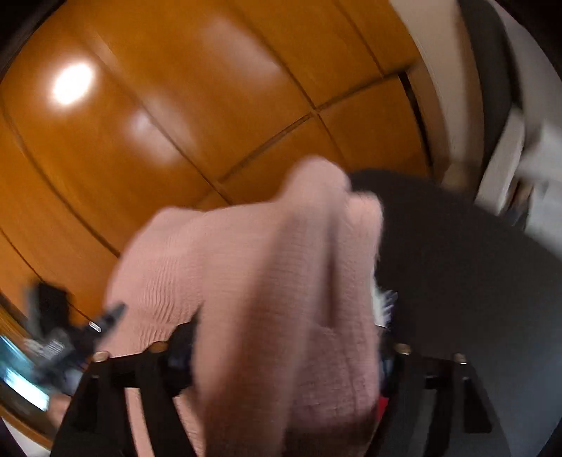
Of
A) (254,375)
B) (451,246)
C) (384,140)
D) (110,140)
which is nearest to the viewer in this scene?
(254,375)

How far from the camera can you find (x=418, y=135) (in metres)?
0.656

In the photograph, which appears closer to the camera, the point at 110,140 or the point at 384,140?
the point at 110,140

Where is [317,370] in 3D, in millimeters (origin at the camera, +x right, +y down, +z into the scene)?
(16, 56, 84)

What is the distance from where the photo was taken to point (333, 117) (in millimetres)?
555

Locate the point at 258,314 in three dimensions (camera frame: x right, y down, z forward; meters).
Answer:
(-0.010, 0.031, 0.091)

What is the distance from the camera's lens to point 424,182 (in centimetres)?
42.2

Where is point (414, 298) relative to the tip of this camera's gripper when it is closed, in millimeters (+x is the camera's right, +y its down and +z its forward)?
(204, 47, 153)

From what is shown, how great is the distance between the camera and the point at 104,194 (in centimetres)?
44.9

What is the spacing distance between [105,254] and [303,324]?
27.31 inches

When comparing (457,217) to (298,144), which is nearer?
(457,217)

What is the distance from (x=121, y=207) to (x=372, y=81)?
0.873 meters

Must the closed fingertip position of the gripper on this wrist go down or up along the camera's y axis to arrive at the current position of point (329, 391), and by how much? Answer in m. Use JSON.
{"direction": "down", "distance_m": 0.028}

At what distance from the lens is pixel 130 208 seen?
0.495 metres

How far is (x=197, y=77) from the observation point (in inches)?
15.90

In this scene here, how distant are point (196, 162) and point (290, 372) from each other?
1.816 feet

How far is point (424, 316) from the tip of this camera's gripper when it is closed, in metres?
0.251

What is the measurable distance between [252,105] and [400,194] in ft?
1.429

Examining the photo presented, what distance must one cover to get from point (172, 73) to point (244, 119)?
0.246 meters

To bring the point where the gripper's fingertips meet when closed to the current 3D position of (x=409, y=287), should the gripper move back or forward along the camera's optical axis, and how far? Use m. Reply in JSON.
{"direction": "forward", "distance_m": 0.172}

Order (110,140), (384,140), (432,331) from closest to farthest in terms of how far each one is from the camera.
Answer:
(432,331), (110,140), (384,140)

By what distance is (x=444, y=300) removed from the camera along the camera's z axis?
245 mm

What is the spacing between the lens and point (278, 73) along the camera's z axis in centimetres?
45.9

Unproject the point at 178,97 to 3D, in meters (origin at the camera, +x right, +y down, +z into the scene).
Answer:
(-0.265, -0.375, 0.416)

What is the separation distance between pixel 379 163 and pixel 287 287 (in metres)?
0.723

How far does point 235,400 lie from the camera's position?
7.3 centimetres

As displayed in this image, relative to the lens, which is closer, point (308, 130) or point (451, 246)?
point (451, 246)
